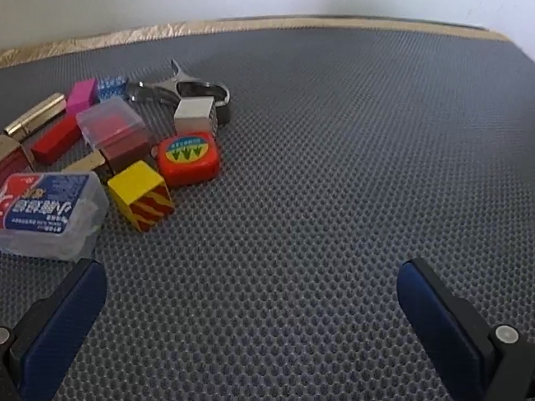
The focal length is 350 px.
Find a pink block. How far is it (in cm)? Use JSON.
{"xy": [80, 97], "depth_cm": 36.0}
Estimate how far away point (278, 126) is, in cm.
31.6
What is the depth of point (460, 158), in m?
0.267
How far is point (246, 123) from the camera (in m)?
0.322
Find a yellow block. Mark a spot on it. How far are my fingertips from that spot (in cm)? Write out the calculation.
Where the fingertips would meet: at (256, 258), depth ≈ 12.9 cm
Yellow block: at (140, 194), depth ≈ 21.8 cm
Forward = object depth − fingertip depth = 21.8 − 12.9 = 8.9 cm
Right of the fingertips ≈ -7.6 cm
Down from the fingertips ≈ -1.6 cm
Straight-line distance = √(forward² + right² + down²) = √(8.9² + (-7.6)² + (-1.6)²) = 11.8 cm
